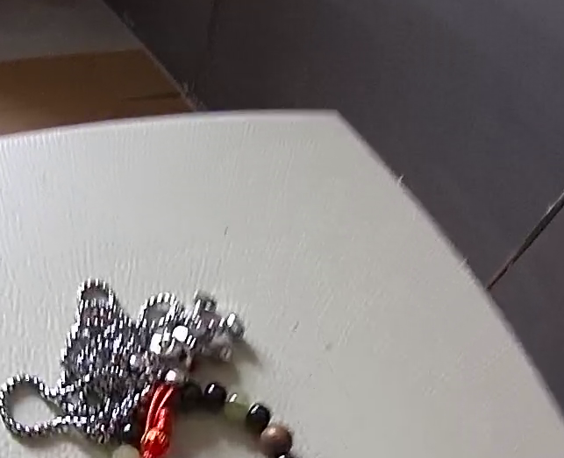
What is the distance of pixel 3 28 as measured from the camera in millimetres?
1188

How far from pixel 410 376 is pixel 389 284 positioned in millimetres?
43

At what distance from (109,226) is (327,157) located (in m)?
0.122

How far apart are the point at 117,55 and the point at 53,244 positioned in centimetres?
115.6

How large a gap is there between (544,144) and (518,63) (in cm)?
9.3

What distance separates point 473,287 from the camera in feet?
0.778

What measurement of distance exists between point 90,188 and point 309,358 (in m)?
0.104

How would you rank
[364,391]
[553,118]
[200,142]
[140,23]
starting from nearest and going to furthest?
[364,391]
[200,142]
[553,118]
[140,23]

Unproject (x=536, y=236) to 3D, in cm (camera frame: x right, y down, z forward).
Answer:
(28.1, -1.0, 55.4)

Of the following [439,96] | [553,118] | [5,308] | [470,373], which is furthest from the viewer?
[439,96]

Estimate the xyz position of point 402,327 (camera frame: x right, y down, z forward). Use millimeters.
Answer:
(47, 35, 203)

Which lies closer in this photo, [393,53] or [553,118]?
[553,118]

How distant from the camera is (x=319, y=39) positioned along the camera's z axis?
0.796 meters

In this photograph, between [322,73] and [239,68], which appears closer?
[322,73]

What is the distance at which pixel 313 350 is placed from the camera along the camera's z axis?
0.180 metres

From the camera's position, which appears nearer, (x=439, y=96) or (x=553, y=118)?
(x=553, y=118)

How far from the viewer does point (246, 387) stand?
160 millimetres

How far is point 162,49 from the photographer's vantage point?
1.198m

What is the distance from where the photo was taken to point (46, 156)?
20.7cm

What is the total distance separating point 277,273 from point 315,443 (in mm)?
67

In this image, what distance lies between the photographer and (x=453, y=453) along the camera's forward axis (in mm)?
170

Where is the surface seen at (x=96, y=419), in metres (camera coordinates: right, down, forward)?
(-0.049, 0.050, 0.132)

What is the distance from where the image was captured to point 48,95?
39.58 inches
